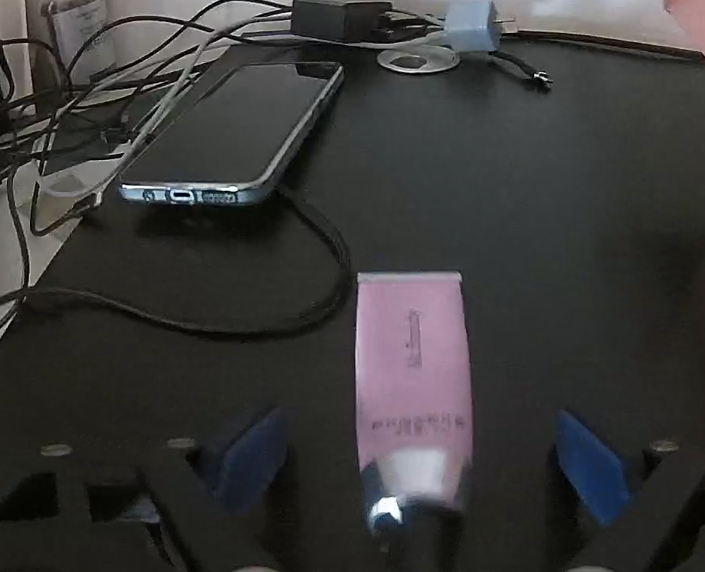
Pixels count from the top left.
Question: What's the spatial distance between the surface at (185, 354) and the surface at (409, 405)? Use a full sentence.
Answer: The direct distance between the surface at (185, 354) and the surface at (409, 405) works out to 0.094m.

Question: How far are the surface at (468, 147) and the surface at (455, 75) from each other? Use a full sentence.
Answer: From the surface at (468, 147) to the surface at (455, 75) it is 0.099m.

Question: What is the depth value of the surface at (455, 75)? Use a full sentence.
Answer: From where the picture was taken, the surface at (455, 75) is about 0.357m away.

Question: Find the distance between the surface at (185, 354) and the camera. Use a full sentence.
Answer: The surface at (185, 354) is at a depth of 0.194m.

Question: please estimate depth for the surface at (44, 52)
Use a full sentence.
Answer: From the viewpoint of this photo, the surface at (44, 52) is 0.460m away.

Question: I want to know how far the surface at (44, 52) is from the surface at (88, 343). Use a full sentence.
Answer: The estimated distance from the surface at (88, 343) to the surface at (44, 52) is 0.406m.

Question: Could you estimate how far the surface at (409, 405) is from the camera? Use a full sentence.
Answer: The distance from the camera to the surface at (409, 405) is 0.133m.

